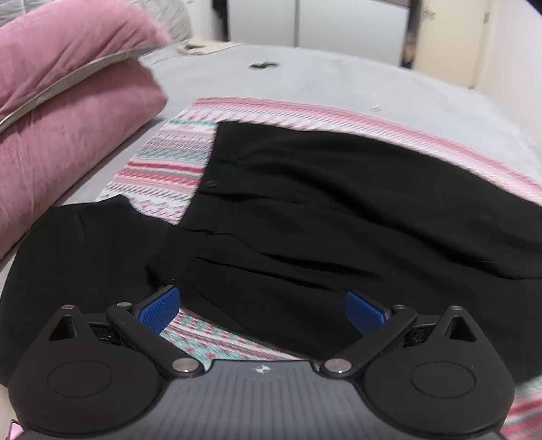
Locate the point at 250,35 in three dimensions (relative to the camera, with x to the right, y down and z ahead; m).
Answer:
(-0.151, -1.466, 1.648)

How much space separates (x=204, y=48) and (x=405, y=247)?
1.044m

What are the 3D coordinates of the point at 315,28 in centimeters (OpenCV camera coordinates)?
(33.6, -142.3, 149.5)

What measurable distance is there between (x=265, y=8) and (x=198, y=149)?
1892 mm

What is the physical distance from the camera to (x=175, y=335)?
172 mm

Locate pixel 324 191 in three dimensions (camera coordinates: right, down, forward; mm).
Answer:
(61, -32, 290)

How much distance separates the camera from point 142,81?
0.350 meters

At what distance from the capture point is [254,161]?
12.20 inches

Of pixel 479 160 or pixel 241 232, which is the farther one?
pixel 479 160

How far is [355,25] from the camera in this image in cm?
139.4

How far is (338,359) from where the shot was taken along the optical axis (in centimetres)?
6.1

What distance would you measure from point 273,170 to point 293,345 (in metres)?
0.200

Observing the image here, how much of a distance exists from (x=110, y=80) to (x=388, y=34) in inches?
75.26

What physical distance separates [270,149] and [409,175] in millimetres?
200

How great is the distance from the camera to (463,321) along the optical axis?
0.233ft

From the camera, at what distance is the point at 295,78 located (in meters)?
0.624

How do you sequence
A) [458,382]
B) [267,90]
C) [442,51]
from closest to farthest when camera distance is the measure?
[458,382] < [267,90] < [442,51]

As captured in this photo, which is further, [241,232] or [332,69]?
[332,69]

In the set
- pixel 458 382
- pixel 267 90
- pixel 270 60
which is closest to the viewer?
pixel 458 382

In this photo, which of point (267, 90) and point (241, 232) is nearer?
point (241, 232)

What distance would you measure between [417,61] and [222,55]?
1.686 metres

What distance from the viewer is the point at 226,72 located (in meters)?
0.615

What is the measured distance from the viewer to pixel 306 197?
27.9 cm
